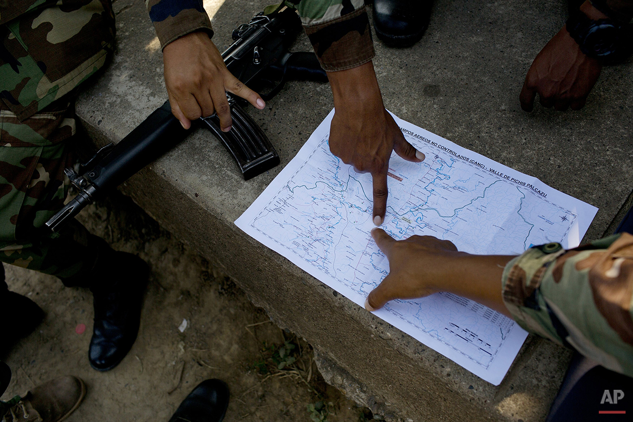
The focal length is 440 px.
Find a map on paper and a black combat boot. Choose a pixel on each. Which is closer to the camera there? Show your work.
Map on paper: pixel (415, 207), depth ≈ 60.1 cm
Black combat boot: pixel (114, 304), depth ≈ 86.6 cm
Compare the depths: 60.1 < 86.6
Closer: map on paper
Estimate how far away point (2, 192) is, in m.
0.636
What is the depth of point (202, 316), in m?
0.904
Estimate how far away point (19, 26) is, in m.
0.649
